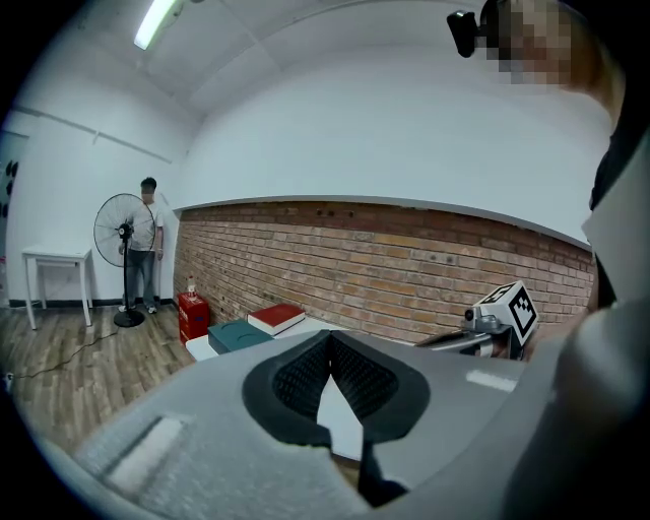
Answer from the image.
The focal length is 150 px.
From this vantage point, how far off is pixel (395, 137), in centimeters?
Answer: 61.1cm
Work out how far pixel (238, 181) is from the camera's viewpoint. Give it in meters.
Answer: 0.998m
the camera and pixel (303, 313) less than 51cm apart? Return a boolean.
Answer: false
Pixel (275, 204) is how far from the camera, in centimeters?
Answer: 101.9cm
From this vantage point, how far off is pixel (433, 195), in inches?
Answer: 21.7in
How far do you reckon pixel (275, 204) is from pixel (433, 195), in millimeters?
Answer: 944mm
